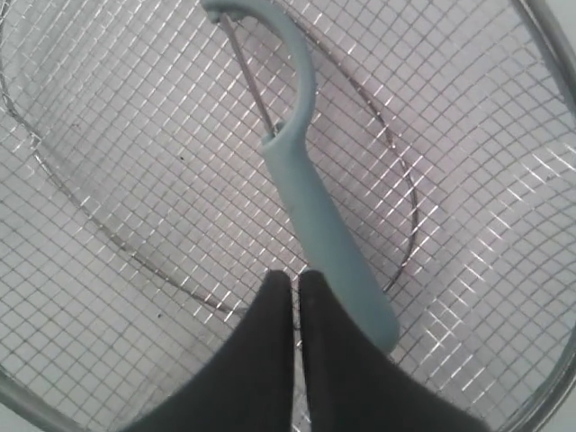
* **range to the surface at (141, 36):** 0.194 m
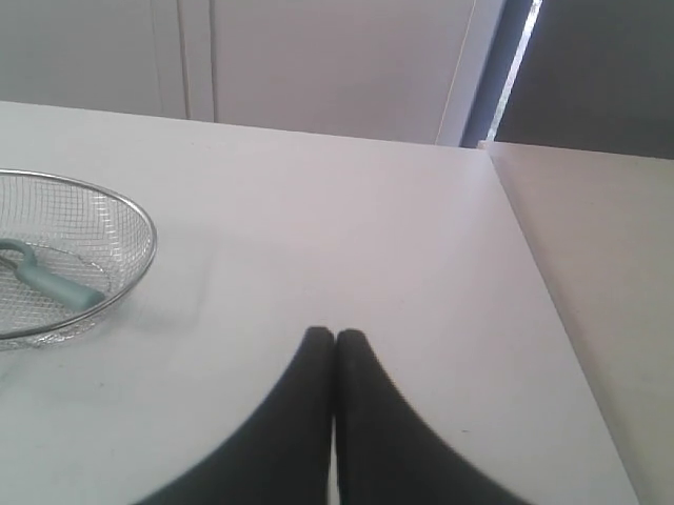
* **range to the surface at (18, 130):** 0.748 m
